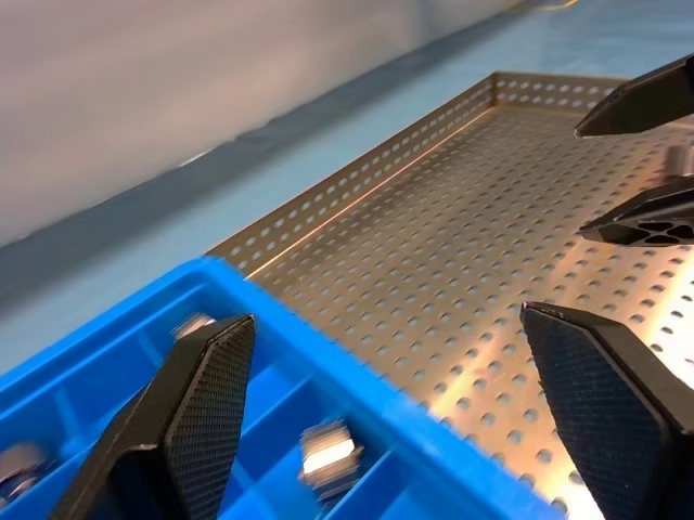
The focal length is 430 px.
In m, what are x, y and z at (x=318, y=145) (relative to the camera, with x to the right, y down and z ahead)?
(-0.038, -0.155, 0.553)

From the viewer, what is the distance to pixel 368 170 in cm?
41.3

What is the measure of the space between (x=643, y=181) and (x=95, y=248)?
533 millimetres

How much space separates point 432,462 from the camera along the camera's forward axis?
0.155 metres

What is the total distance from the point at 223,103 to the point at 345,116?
0.170 meters

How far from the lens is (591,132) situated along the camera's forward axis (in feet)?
0.852

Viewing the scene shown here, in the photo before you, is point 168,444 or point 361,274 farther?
point 361,274

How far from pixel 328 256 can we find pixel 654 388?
0.305m

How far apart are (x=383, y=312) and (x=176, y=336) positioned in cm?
13.6

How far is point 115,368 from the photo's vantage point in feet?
0.832

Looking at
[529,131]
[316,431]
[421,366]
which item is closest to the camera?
[316,431]

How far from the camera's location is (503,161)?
1.371 feet

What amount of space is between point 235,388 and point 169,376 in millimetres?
20

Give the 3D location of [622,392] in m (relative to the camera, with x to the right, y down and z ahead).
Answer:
(0.045, 0.021, 0.069)

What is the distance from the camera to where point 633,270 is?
10.96 inches

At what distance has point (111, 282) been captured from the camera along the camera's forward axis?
40.8cm

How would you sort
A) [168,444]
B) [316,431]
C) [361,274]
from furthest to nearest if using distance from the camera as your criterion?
[361,274] > [316,431] > [168,444]

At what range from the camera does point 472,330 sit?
0.883 ft

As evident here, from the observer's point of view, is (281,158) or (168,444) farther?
(281,158)

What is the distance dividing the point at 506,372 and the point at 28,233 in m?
0.547

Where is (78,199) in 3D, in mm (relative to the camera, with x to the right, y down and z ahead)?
(-330, -80, 518)

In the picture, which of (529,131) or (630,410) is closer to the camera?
(630,410)

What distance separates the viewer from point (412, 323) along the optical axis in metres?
0.285
